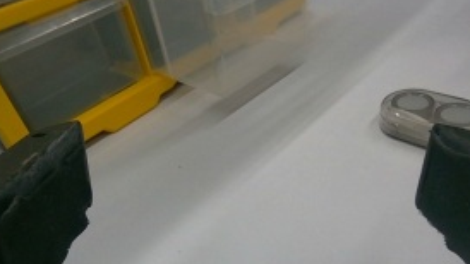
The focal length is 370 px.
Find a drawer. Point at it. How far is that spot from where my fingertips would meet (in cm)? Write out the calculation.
Where the fingertips would meet: at (261, 161), depth ≈ 11.2 cm
Drawer: at (62, 59), depth ≈ 28.7 cm
Ahead = object depth - fingertip depth = 28.7 - 11.2 = 17.5 cm
Right of the fingertips ≈ -13.8 cm
Down from the fingertips ≈ -7.6 cm
Total distance = sqrt(ahead^2 + right^2 + down^2) = sqrt(17.5^2 + (-13.8)^2 + (-7.6)^2) = 23.5 cm
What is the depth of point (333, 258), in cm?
19.1
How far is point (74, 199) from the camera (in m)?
0.091
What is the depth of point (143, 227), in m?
0.231
